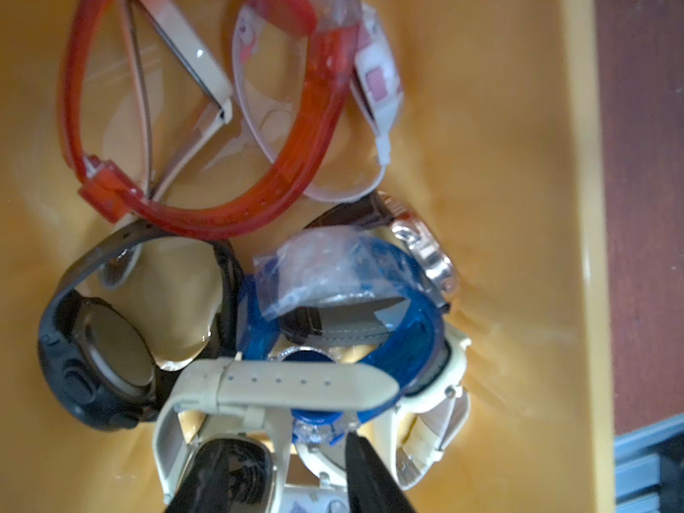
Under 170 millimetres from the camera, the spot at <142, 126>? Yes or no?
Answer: Yes
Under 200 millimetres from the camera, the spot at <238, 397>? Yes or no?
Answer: Yes
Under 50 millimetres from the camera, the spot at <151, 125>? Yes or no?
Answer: No
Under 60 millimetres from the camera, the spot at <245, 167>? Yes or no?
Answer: No
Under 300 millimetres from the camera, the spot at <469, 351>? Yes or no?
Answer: Yes
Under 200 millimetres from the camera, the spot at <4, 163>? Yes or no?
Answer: Yes
